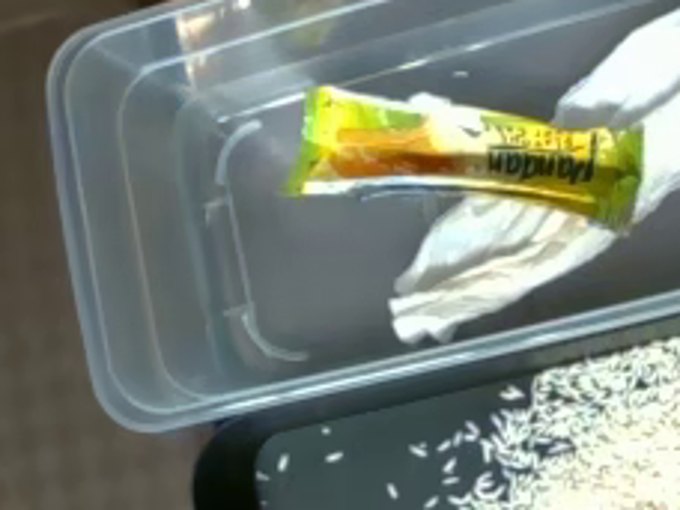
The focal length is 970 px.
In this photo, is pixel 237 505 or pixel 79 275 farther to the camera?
pixel 237 505

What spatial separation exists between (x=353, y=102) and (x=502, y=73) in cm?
6.2

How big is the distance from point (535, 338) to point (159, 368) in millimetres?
123

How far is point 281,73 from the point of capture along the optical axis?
14.92 inches

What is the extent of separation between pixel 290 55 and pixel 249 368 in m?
0.12

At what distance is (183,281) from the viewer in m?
0.37

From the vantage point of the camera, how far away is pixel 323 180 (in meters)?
0.38

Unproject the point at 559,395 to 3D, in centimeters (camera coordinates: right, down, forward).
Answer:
(8.5, 5.4, 36.9)

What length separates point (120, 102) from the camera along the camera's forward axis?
344 mm

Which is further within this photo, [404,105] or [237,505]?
[237,505]

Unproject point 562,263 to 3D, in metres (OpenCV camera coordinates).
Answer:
(0.083, 0.003, 0.353)

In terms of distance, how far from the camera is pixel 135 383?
31.2cm

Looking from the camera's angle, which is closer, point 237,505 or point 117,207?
point 117,207

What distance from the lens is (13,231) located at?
1.433ft

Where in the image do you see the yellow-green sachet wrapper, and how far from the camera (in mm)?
(463, 156), 360 mm

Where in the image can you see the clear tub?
(105,105)

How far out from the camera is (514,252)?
359 mm

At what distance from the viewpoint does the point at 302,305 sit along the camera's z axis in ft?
1.30

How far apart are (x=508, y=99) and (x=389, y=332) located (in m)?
0.10
